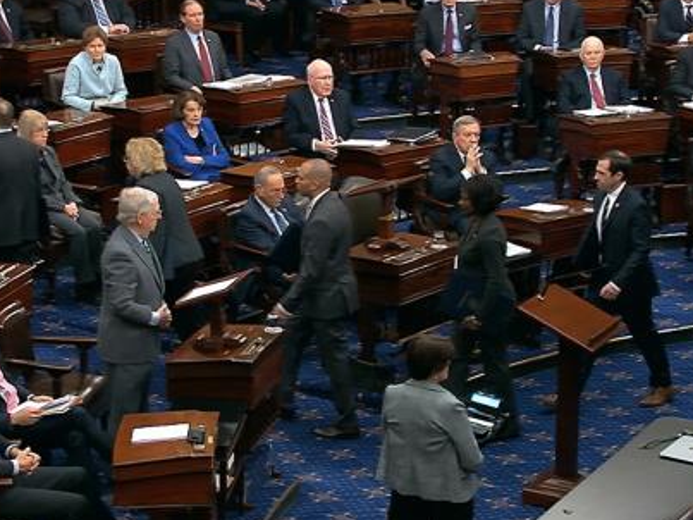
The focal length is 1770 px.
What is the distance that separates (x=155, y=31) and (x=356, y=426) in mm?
5114

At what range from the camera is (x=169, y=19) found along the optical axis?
15.4 meters

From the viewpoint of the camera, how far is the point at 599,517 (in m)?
6.35

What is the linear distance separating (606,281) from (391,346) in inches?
55.2

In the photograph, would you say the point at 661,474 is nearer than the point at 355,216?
Yes

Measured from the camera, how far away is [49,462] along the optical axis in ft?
26.0

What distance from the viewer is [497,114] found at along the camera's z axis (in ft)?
41.3

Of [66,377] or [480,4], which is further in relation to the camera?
[480,4]

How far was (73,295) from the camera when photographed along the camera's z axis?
10379 millimetres

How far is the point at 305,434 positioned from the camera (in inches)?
342

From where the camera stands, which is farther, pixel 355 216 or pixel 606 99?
pixel 606 99

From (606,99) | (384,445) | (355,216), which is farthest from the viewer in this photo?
(606,99)

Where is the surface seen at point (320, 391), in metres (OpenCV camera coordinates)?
(-0.13, 0.68, 9.10)

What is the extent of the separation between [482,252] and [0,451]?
2.46m

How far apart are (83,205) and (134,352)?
311 cm

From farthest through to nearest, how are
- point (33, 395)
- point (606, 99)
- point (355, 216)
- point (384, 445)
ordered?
1. point (606, 99)
2. point (355, 216)
3. point (33, 395)
4. point (384, 445)

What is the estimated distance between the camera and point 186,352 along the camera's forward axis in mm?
7813

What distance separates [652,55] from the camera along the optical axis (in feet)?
42.8

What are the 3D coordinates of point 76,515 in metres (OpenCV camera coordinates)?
(-1.04, 0.99, 6.83)

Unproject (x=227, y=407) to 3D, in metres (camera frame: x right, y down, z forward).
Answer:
(-0.52, 0.64, 7.71)

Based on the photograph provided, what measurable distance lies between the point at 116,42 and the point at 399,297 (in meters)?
4.48

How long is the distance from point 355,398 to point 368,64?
18.0ft

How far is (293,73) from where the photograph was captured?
562 inches
